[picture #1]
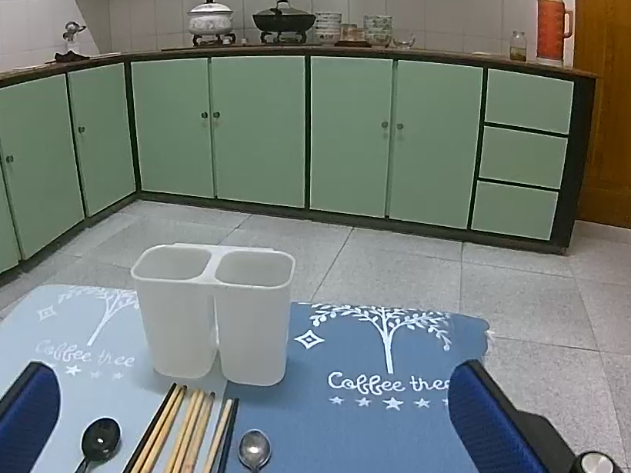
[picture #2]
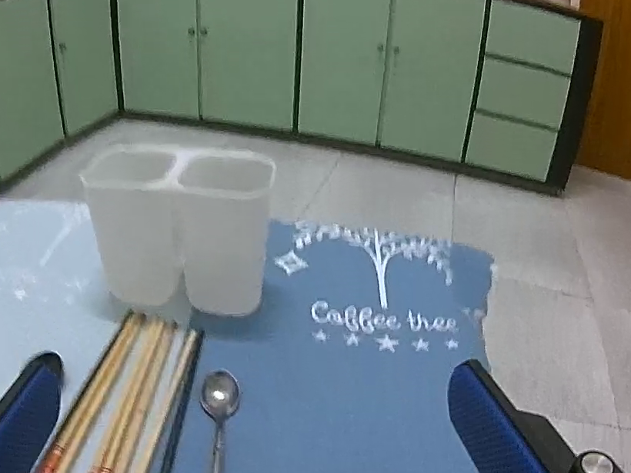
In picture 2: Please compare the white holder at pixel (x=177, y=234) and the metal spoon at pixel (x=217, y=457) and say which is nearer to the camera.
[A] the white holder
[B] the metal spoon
B
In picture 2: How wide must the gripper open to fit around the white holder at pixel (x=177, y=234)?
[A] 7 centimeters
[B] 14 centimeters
B
